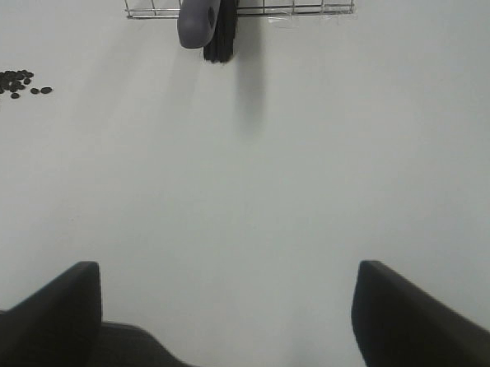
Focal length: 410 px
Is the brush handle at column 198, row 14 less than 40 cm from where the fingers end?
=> Yes
